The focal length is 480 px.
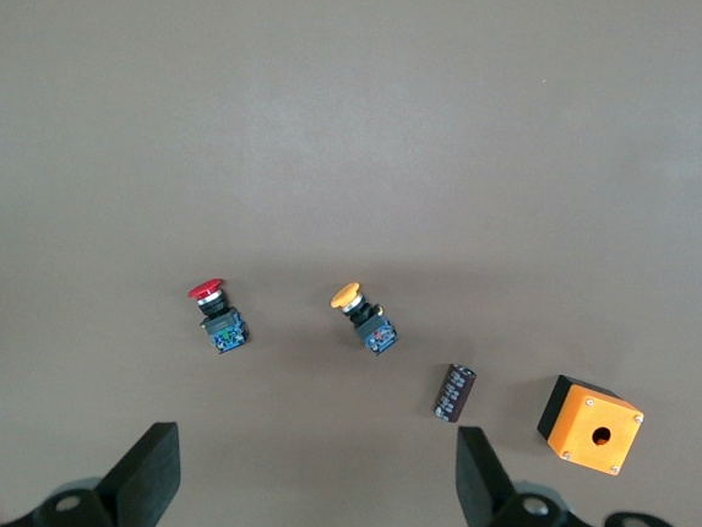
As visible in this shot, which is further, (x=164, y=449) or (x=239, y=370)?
(x=239, y=370)

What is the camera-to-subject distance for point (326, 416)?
1.864ft

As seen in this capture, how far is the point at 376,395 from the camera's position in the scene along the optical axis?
56.6 centimetres

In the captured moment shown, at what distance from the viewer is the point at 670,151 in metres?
0.530

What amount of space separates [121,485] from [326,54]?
1.590 ft

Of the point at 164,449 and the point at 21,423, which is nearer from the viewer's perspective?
the point at 164,449

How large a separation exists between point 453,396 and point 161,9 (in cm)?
53.1

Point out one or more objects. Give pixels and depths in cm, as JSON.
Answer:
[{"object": "orange box", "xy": [589, 425], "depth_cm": 51.2}, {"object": "red-capped button", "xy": [216, 315], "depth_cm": 52.8}, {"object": "orange-capped button", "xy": [365, 315], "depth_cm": 52.7}, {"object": "small dark component", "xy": [453, 392], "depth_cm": 54.3}]

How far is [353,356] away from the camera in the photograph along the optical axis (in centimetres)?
55.8

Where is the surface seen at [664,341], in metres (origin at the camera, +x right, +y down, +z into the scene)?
(0.377, 0.094, 0.562)

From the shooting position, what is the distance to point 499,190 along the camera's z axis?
53.3cm

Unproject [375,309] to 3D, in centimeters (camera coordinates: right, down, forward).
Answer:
(2.8, 5.2, 53.3)

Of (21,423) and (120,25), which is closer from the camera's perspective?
(120,25)

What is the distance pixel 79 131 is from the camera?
1.694 feet

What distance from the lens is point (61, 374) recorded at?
21.86 inches

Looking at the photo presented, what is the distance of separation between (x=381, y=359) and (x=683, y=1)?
0.514m

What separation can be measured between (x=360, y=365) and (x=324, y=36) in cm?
37.0

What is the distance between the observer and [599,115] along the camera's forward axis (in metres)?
0.523
